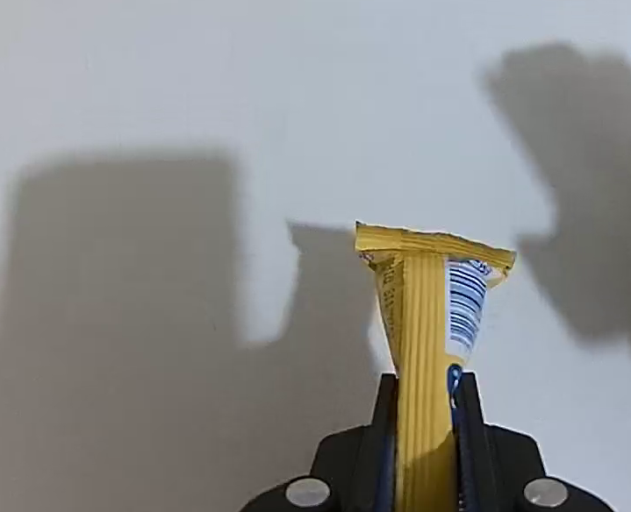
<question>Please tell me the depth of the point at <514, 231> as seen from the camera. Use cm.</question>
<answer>19.7</answer>
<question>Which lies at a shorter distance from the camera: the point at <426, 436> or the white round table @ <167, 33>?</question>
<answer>point at <426, 436></answer>
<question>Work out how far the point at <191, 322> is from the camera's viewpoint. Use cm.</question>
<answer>18.2</answer>
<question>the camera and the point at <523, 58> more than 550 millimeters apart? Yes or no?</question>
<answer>No.</answer>
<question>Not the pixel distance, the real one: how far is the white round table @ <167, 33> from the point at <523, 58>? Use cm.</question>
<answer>16.9</answer>
